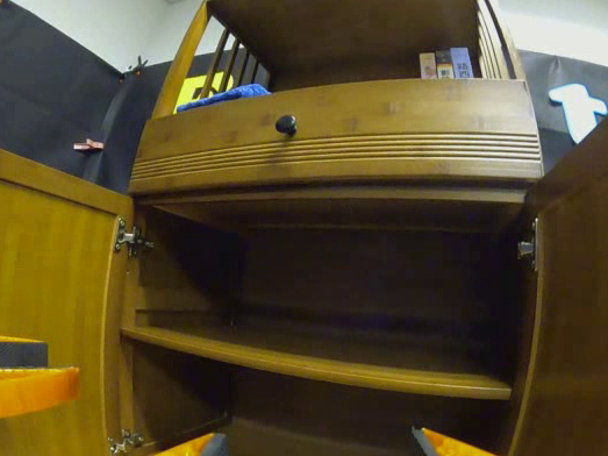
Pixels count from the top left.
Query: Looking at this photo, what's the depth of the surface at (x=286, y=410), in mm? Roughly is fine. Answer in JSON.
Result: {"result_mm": 667}
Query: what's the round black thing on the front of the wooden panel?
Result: a knob
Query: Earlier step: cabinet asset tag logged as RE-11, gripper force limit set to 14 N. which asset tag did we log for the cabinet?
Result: RE-11
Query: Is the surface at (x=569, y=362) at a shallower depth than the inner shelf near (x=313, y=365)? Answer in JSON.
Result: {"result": true}
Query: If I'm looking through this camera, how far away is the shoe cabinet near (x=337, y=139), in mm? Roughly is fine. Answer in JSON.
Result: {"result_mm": 422}
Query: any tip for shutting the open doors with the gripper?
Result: Push each door gently along its hinge arc and keep the fingers clear of the gap.
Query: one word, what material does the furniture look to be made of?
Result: wood
